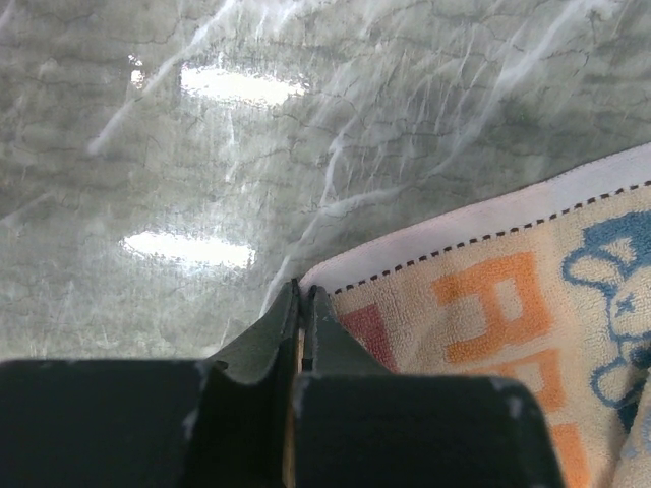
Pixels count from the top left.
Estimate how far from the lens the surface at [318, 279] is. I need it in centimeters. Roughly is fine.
15 cm
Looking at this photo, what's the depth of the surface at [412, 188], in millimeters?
143 mm
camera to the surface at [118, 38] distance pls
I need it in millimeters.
128 mm
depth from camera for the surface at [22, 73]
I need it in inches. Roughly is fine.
5 in
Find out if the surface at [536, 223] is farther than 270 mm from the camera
nope
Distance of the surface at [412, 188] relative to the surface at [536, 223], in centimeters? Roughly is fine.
5 cm
